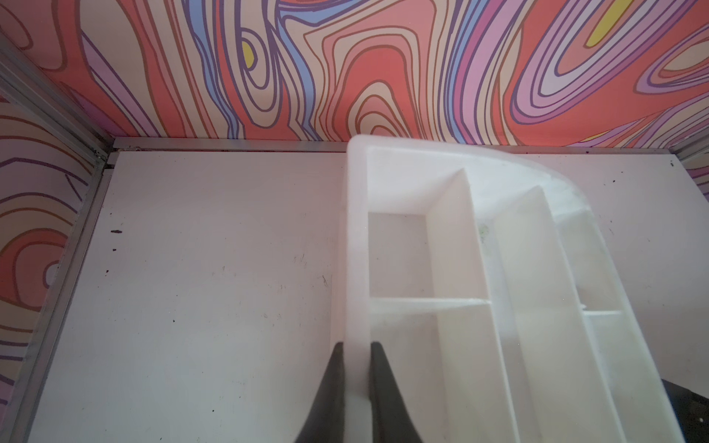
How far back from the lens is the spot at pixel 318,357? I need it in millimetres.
I'd estimate 313 millimetres.
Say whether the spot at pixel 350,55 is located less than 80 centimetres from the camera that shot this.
yes
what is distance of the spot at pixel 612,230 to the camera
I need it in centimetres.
Close to 45.4 centimetres.
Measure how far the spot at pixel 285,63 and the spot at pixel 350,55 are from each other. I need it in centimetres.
They're about 9.0 centimetres apart.
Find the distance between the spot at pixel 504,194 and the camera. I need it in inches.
Close to 6.3 inches.
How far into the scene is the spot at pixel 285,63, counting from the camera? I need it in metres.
0.339 metres from the camera.
